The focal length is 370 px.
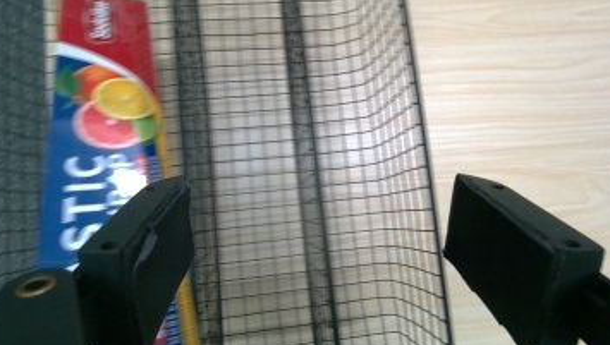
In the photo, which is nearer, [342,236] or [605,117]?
[342,236]

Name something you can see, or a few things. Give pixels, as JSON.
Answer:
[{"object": "long blue box", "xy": [103, 150]}]

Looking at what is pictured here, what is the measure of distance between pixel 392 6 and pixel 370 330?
297mm

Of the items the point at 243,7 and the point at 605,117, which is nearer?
the point at 243,7

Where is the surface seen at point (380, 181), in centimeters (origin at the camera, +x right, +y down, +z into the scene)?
(6.7, 0.8, 33.6)

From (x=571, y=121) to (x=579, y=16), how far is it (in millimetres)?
112

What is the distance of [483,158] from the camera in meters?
0.357

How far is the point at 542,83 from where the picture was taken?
37.8cm

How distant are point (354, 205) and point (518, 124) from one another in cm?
18.1

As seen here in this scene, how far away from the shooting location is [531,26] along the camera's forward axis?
384mm

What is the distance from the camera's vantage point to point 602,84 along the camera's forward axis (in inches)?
15.32

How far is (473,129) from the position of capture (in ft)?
1.177

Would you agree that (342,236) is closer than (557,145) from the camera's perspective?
Yes

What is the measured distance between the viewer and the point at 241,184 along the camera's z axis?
314mm

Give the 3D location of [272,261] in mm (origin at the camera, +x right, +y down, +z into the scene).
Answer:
(-28, 75, 311)

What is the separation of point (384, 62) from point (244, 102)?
13.5cm

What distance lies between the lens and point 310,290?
0.314 m

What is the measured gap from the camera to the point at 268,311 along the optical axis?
0.306 m
